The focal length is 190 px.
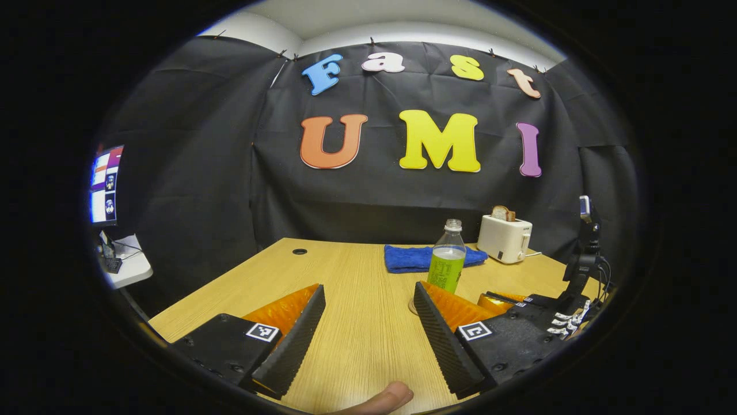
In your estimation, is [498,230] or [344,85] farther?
[344,85]

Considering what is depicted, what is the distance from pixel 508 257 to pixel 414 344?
0.449 meters

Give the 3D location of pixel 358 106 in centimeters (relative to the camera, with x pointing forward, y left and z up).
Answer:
(60.6, 3.6, 45.3)

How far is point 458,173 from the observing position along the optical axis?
0.596m

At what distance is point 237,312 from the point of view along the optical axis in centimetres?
20.5

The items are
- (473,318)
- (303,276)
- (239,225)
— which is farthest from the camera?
(239,225)

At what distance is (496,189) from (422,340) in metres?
0.669

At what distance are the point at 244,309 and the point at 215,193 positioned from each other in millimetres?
503

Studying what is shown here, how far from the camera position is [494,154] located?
580 mm

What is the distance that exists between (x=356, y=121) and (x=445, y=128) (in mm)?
332

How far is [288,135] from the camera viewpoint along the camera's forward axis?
0.627 metres

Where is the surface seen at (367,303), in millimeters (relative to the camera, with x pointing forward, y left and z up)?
(284, 0, -183)

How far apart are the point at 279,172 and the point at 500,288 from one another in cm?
80.1

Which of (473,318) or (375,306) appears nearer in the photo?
(473,318)

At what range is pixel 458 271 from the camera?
24.0cm

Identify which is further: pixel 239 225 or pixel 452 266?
pixel 239 225

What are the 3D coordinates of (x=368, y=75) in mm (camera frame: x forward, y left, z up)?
(581, -2, 647)

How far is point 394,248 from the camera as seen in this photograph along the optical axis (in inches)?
21.20

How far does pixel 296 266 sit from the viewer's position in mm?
434

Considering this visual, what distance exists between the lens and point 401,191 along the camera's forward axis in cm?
60.9

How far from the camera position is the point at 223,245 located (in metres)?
0.520

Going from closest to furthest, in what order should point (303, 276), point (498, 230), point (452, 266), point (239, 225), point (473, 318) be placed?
point (473, 318)
point (452, 266)
point (303, 276)
point (498, 230)
point (239, 225)

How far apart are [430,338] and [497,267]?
0.489m
